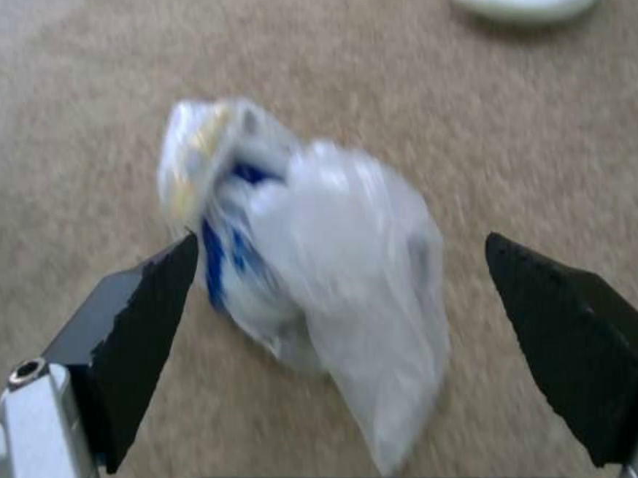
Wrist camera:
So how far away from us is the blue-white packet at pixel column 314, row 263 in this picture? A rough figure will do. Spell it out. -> One hundred twenty-eight millimetres
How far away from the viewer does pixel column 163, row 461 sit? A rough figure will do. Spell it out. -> One hundred forty-one millimetres
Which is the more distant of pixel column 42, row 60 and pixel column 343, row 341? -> Pixel column 42, row 60
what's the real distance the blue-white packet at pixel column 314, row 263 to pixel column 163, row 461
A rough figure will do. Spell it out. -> Eighty-nine millimetres
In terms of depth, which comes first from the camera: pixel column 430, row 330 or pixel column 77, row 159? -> Pixel column 430, row 330
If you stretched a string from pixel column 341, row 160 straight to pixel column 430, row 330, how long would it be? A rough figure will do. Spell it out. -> Fifty-eight millimetres
